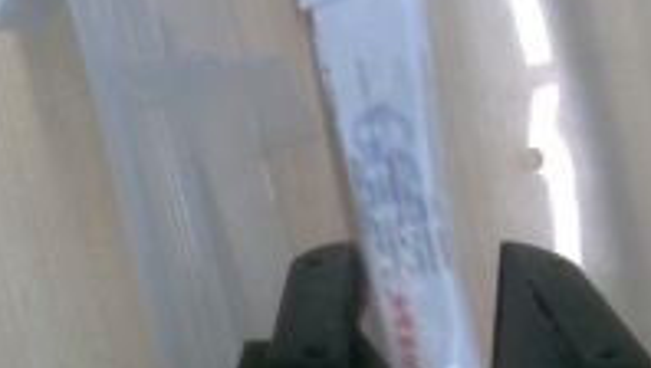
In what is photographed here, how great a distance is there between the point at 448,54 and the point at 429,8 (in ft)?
0.043

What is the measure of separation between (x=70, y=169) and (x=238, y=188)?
0.151 feet

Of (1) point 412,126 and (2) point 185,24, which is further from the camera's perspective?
(2) point 185,24

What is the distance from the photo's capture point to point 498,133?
19.1 cm

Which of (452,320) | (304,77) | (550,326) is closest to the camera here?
(550,326)

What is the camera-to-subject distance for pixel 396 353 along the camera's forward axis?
0.176 meters

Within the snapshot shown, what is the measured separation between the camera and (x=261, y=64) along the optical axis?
19.5 cm

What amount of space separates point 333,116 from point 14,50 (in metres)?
0.089

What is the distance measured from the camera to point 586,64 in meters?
0.190

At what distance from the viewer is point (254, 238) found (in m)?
0.194

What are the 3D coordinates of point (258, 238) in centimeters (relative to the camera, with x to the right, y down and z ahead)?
(-1.8, 1.5, 19.4)

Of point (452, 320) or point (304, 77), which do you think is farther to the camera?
point (304, 77)

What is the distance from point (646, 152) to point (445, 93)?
0.184 feet

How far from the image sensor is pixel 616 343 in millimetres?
73

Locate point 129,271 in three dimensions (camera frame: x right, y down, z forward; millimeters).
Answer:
(-53, 24, 196)

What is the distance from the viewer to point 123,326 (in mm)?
196

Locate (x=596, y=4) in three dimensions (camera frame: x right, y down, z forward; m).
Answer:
(0.072, -0.047, 0.190)

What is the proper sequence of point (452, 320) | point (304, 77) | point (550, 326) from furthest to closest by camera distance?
point (304, 77), point (452, 320), point (550, 326)

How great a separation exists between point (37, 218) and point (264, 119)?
0.068 m

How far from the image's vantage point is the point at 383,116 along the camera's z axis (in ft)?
0.584

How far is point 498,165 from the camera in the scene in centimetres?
19.1

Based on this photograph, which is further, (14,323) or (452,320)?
(14,323)
